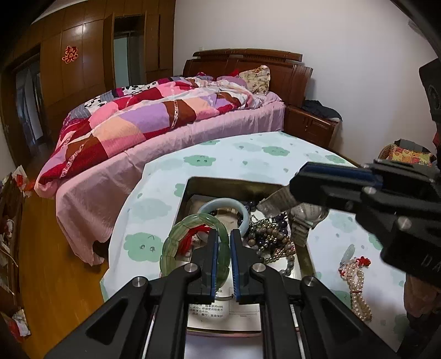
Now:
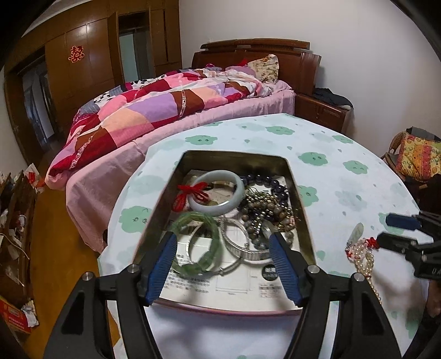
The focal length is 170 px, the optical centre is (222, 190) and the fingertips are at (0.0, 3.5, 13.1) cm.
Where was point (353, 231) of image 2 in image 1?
[345, 252]
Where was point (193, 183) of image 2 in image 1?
[199, 210]
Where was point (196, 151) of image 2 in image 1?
[200, 177]
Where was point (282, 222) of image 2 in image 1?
[285, 247]
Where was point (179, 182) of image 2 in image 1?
[183, 207]
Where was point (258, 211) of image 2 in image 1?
[263, 237]
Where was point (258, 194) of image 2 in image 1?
[262, 222]
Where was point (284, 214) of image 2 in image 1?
[286, 240]
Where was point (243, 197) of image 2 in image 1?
[249, 225]
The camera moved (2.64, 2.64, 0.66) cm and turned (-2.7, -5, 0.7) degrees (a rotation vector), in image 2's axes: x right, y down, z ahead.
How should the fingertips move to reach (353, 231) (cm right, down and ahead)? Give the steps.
Same point in image 1: (345, 252)
Lens distortion: too large to triangulate
Depth ≈ 17.2 cm
Right of the camera ≈ 17.5 cm
Down from the camera ≈ 5.5 cm
Offset = (right, down, depth) − fingertips = (17.5, 5.5, 17.2) − (0.0, 3.5, 13.1) = (17.5, 2.0, 4.1) cm
Between the fingers? no
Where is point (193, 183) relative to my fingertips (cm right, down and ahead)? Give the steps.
Same point in image 1: (199, 210)
Lens distortion: small
With the camera's turn undone = (199, 210) rotated by (2.7, 5, -0.7) degrees = (214, 202)
Parallax in x = 214 − 193 = 21 px
Pixels from centre = 214 − 222 = -8 px
Depth = (focal length × move right − pixels from centre × move ahead) ÷ parallax = (170 × 2.64 − (-8) × 0.66) ÷ 21 = (448.8 − (-5.28)) ÷ 21 = 454.08 ÷ 21 = 21.6 cm
Right of the camera = (x − centre x) × depth ÷ focal length = (193 − 222) × 21.6 ÷ 170 = -3.7 cm
Down from the camera = (y − centre y) × depth ÷ focal length = (183 − 190) × 21.6 ÷ 170 = -0.9 cm
Offset = (right, down, depth) − fingertips = (-3.7, -0.9, 21.6) − (0.0, 3.5, 13.1) = (-3.7, -4.4, 8.5) cm
Between the fingers? no
